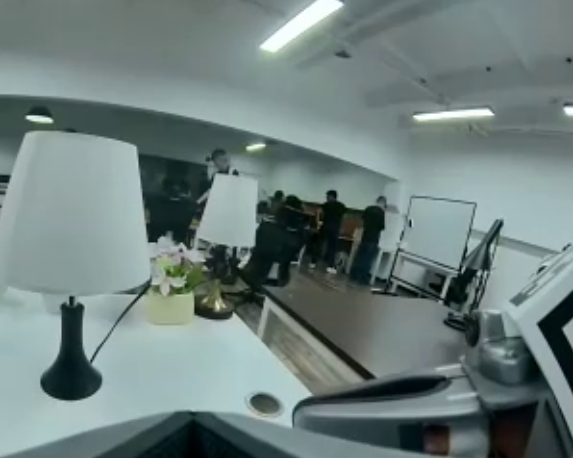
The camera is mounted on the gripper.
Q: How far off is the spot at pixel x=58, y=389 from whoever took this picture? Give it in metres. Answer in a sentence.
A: Looking through the camera, the spot at pixel x=58, y=389 is about 0.279 metres away.
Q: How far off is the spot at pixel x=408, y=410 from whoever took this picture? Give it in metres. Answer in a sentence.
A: Looking through the camera, the spot at pixel x=408, y=410 is about 0.121 metres away.
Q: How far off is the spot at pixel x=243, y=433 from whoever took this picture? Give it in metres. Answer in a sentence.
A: Looking through the camera, the spot at pixel x=243, y=433 is about 0.078 metres away.
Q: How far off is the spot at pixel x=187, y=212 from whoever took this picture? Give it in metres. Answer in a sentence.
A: Looking through the camera, the spot at pixel x=187, y=212 is about 2.853 metres away.
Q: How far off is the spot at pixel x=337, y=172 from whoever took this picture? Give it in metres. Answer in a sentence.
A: Looking through the camera, the spot at pixel x=337, y=172 is about 5.905 metres away.
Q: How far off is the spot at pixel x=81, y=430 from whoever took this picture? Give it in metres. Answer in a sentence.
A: Looking through the camera, the spot at pixel x=81, y=430 is about 0.244 metres away.
